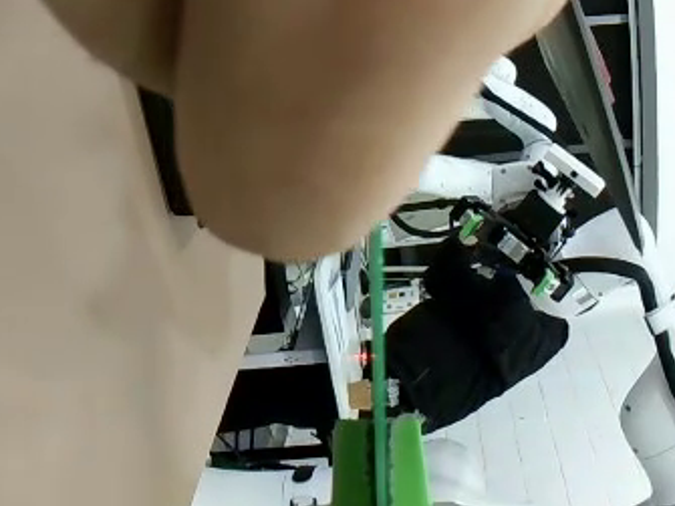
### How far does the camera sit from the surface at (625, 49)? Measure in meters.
Depth: 4.449 meters.

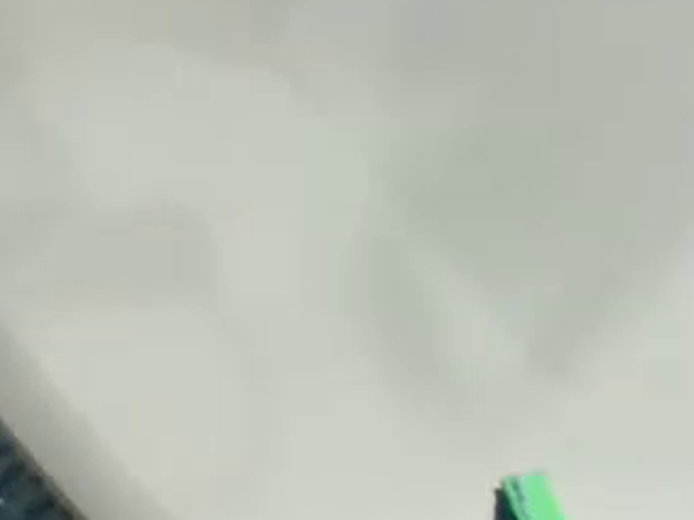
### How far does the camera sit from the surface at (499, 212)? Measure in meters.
Depth: 0.373 meters.

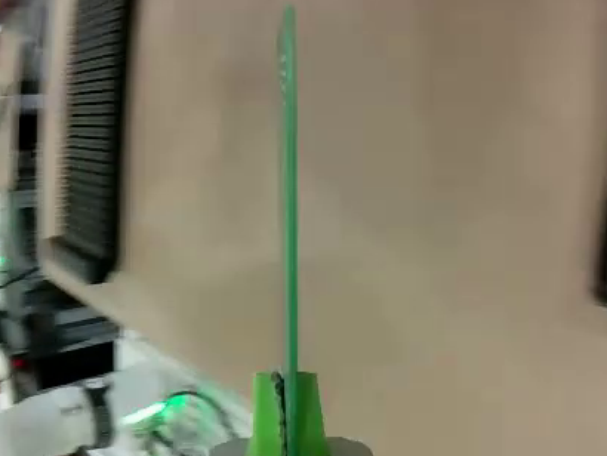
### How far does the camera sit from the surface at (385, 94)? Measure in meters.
Depth: 0.389 meters.

